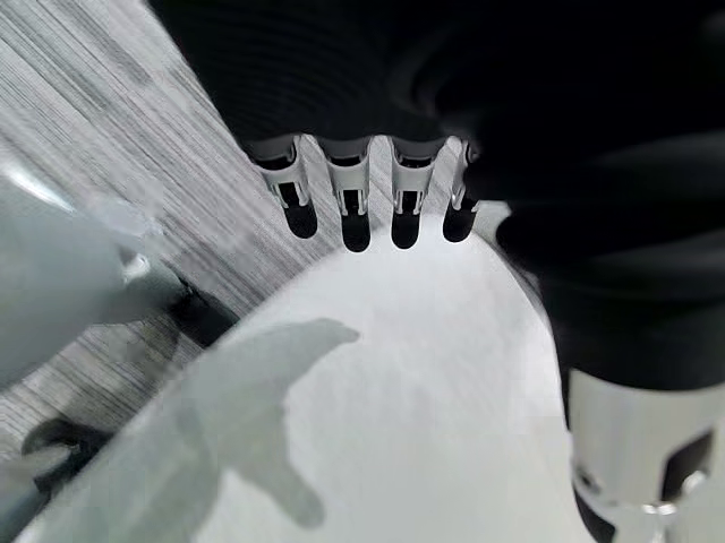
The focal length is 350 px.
More than 1.3 in between the camera and the spot at pixel (424, 128)?
Answer: yes
More than 6.5 in between the camera and the spot at pixel (673, 474)?
Answer: no
More than 14 in between the camera and the spot at pixel (127, 184)?
Answer: yes
More than 1.4 in between the camera and the spot at pixel (589, 370)?
Answer: yes
More than 10 in between the camera and the spot at pixel (169, 190)?
Answer: yes
